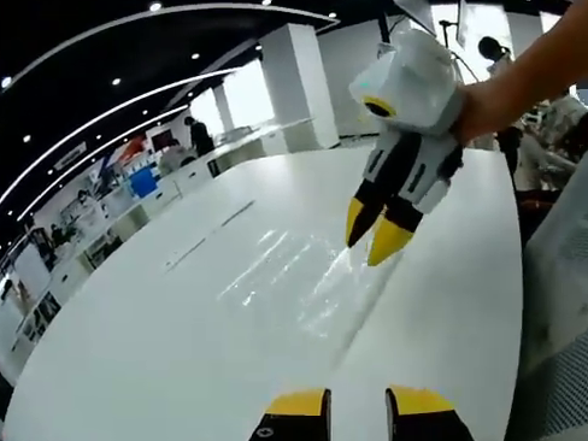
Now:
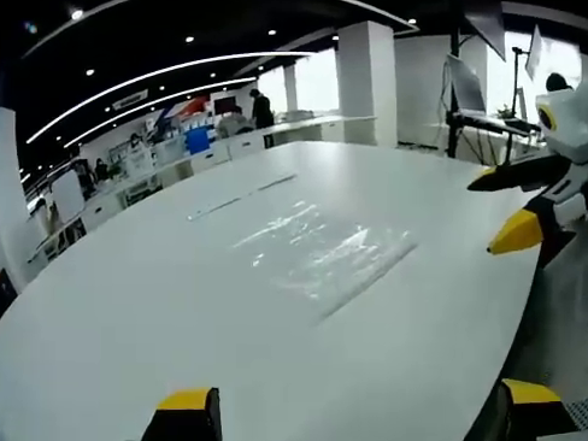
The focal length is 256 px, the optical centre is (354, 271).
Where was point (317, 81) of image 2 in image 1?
[248, 95]
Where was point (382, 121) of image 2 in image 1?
[320, 120]
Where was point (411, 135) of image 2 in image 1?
[351, 127]
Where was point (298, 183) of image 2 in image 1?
[259, 209]
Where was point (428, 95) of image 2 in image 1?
hidden
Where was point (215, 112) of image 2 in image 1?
[154, 149]
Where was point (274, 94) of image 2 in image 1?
[208, 118]
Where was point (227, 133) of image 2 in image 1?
[170, 168]
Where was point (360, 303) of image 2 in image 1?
[371, 326]
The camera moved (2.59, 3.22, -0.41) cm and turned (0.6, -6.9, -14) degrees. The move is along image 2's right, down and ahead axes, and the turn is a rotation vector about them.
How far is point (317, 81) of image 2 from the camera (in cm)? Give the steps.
Same point in image 1: (248, 95)
Lens distortion: too large to triangulate
Depth by eye ≈ 434.8 cm
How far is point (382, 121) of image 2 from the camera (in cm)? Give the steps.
Same point in image 1: (320, 120)
Lens distortion: too large to triangulate
Depth by eye ≈ 376.5 cm
